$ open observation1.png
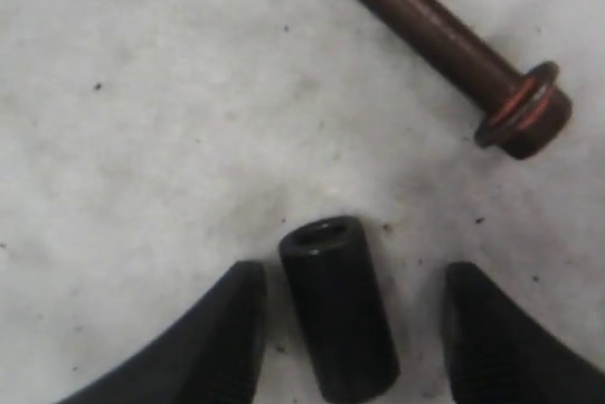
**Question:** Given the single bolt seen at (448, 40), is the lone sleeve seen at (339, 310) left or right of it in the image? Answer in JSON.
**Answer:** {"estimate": "left"}

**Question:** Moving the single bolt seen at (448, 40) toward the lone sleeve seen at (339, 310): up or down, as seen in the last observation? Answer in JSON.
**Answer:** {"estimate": "down"}

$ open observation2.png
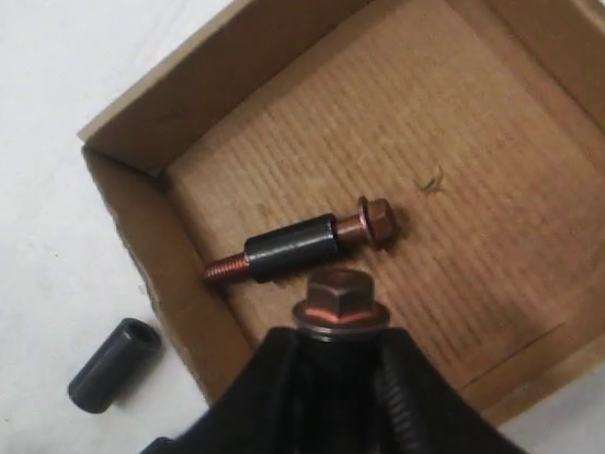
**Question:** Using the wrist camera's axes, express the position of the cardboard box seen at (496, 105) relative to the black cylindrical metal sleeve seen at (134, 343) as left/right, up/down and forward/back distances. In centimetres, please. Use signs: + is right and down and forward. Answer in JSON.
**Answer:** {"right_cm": 13.6, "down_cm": -8.9, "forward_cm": -0.8}

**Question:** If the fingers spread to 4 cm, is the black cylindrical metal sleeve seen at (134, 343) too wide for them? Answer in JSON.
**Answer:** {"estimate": false}

